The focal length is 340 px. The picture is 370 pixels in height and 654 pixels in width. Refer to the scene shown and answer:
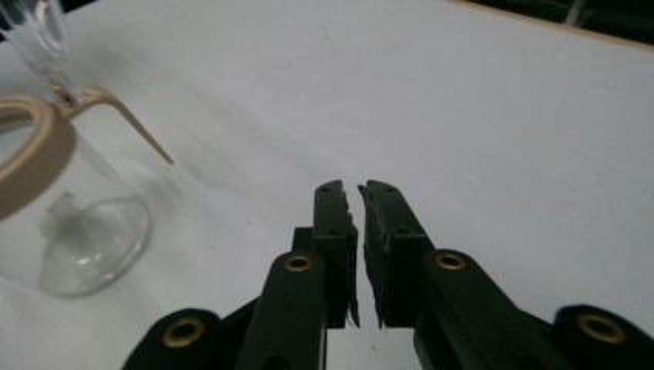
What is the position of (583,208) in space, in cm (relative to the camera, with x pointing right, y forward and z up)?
(15.5, 20.0, -1.5)

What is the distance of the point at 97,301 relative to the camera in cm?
19.9

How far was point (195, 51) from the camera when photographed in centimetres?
36.1

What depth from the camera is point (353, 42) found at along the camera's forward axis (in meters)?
0.337

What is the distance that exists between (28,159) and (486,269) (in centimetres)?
22.9

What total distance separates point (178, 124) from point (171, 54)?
121mm

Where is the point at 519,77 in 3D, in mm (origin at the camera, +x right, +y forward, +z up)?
(161, 278, 89)

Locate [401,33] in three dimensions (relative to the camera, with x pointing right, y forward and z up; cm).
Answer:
(7.6, 33.8, 15.3)

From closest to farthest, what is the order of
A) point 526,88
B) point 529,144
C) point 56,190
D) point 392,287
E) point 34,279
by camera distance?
point 392,287, point 56,190, point 34,279, point 529,144, point 526,88

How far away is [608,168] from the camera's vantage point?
21.5 centimetres

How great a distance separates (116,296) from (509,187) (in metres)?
0.253

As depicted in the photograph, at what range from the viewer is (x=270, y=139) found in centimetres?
26.6

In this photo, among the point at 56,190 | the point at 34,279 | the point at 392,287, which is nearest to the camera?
the point at 392,287

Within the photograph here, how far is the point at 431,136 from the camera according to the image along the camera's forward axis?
0.816 feet

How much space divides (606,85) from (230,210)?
30.4 cm

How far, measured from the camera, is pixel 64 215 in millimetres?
172

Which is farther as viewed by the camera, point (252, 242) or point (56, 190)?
point (252, 242)

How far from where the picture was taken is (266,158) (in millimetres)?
254

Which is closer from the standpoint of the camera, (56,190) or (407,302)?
(407,302)

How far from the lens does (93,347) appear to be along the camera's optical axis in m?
0.182

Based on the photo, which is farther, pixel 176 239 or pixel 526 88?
pixel 526 88

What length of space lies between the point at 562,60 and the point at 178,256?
1.121 ft

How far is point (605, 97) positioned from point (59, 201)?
366mm
